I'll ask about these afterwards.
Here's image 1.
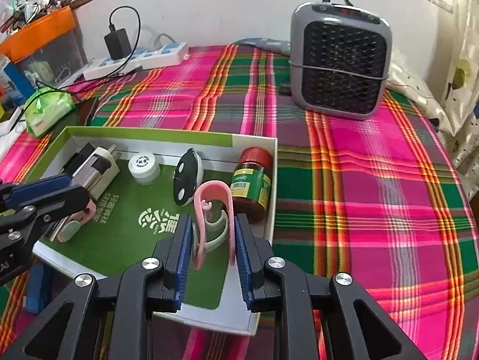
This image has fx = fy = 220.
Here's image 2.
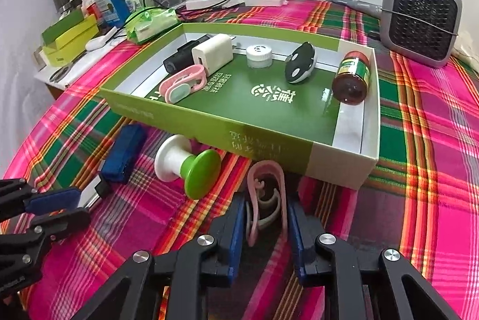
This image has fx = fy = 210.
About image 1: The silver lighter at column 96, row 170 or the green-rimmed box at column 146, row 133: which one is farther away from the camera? the green-rimmed box
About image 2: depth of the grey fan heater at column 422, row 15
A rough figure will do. approximately 7 in
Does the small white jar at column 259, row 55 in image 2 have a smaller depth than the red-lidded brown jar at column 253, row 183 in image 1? no
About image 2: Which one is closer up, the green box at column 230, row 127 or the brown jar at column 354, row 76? the green box
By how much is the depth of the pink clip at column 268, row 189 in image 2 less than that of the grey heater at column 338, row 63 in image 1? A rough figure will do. 2 in
